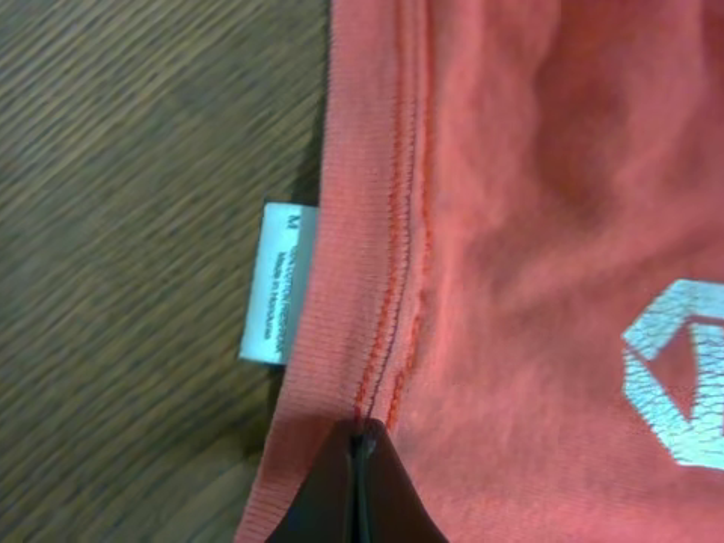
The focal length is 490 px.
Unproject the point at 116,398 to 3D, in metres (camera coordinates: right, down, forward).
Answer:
(-0.055, 0.029, 0.110)

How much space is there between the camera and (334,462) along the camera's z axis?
75mm

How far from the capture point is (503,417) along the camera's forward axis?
10.0 centimetres

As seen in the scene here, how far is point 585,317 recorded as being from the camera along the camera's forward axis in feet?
0.34

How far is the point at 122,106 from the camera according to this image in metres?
0.12

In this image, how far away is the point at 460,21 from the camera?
11.1cm

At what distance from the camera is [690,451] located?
0.10 meters

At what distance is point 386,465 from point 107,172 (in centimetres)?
9.2

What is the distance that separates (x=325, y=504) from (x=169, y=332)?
0.210 ft

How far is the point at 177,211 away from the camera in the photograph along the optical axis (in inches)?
4.47

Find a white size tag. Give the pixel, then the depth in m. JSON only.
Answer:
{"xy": [278, 282], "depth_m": 0.109}

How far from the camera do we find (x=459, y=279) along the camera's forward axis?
104 millimetres

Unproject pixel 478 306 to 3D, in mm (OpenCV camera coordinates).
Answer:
(25, 8, 104)

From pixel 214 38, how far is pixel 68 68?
3.6cm

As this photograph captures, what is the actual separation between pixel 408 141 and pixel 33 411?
0.340 ft
